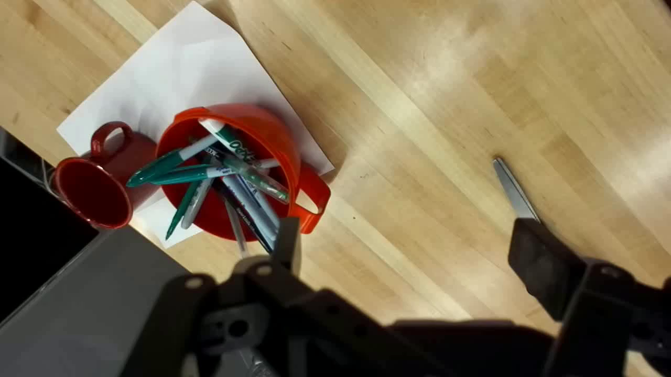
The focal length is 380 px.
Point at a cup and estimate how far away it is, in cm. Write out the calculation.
Location: (89, 200)
Edge pixels: (76, 212), (143, 135)
Apparent span = sqrt((143 - 76)^2 + (212 - 135)^2) = 102 px
True span: about 11.6 cm
Depth = focal length * true span / apparent span = 380 * 11.6 / 102 = 43.2 cm
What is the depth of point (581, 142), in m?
0.34
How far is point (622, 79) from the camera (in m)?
0.30
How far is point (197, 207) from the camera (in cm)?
38.6
